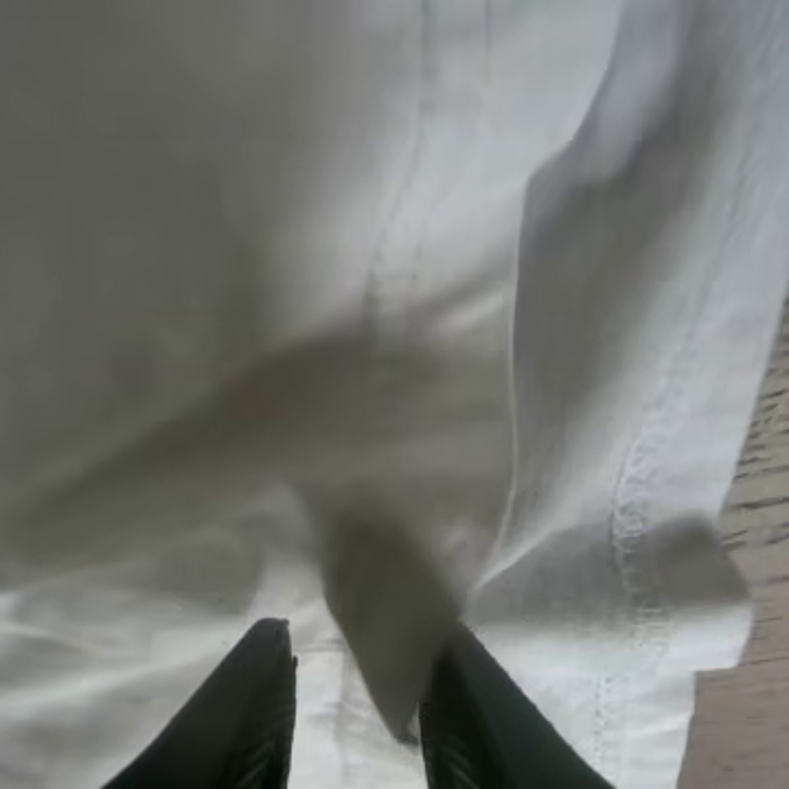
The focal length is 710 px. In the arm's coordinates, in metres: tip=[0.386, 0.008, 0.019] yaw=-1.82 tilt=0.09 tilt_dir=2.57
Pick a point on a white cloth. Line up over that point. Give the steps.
White cloth: at (189, 299)
Going straight down, the gripper lands at: (360, 522)
Offset right in the image ≈ -0.024 m
Offset up in the image ≈ 0.038 m
Image right, in the arm's axes = (cos(yaw), sin(yaw)) = (cos(-1.82), sin(-1.82)) = (-0.247, -0.969)
Image up, in the arm's axes = (-sin(yaw), cos(yaw)) = (0.969, -0.247)
Move = offset right × image right + offset up × image up = -0.024 × (-0.247, -0.969) + 0.038 × (0.969, -0.247) = (0.043, 0.014) m
New position = tip + move = (0.386, 0.008) + (0.043, 0.014) = (0.429, 0.022) m
Distance to move = √(0.043² + 0.014²) = 0.045 m
Lined up before the move (within 0.02 m)? 0.045 ≥ 0.02, so no
